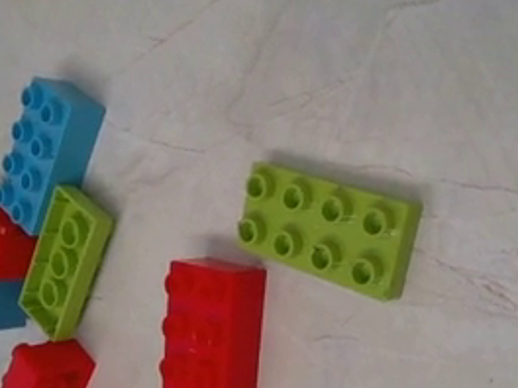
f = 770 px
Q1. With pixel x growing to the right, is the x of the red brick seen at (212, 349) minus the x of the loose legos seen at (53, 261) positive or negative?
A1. positive

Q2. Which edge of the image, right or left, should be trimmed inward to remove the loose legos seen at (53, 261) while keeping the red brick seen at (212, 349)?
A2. left

